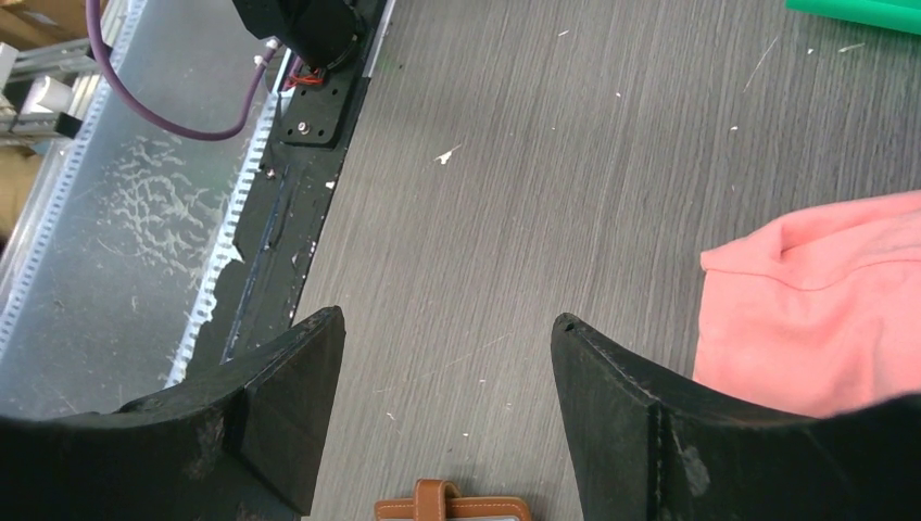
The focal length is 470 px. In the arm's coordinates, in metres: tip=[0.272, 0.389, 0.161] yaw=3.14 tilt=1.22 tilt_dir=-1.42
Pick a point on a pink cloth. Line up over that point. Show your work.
Pink cloth: at (810, 341)
Where the gripper would land: (549, 366)
Offset right in the image: about 0.124 m
Offset up in the image: about 0.001 m
Image right, in the arm's axes = (cos(yaw), sin(yaw)) = (cos(3.14), sin(3.14)) = (-1.000, 0.002)
Image up, in the arm's axes = (-sin(yaw), cos(yaw)) = (-0.002, -1.000)
Move = offset right * image right + offset up * image up = 0.124 * (-1.000, 0.002) + 0.001 * (-0.002, -1.000) = (-0.124, -0.001) m
New position = tip + move = (0.272, 0.389) + (-0.124, -0.001) = (0.148, 0.388) m
Length of the move = sqrt((-0.124)^2 + (-0.001)^2) = 0.124 m
Lined up before the move (within 0.02 m)? 0.124 >= 0.02, so no
